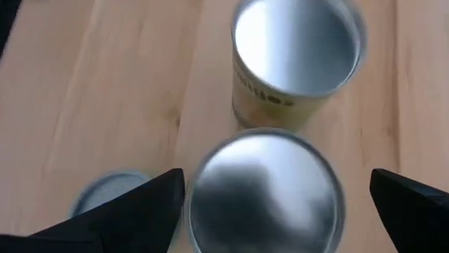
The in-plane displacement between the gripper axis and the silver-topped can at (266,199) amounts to 0.3 inches to the left and 0.4 inches down.
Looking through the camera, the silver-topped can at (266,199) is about 4.4 inches away.
